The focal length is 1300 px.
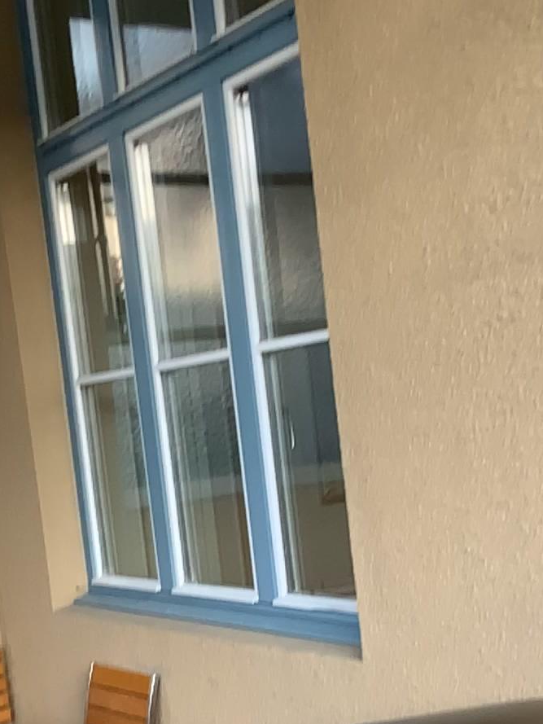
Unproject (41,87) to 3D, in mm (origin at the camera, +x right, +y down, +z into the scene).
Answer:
(-833, -985, 4838)

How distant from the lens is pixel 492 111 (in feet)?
8.76

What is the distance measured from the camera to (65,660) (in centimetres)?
466

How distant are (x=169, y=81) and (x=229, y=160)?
1.60ft

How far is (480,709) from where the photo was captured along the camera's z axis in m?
2.25

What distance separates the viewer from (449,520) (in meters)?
2.85

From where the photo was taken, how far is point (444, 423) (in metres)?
2.85

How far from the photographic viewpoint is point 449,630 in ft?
9.41

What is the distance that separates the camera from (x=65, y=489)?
4.69 meters

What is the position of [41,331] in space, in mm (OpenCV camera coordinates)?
(-840, -108, 4782)

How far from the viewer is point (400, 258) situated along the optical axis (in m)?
2.94

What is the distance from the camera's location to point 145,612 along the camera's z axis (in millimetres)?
4155

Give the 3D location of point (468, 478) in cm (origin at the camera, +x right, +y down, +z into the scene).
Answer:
(43, 25, 280)
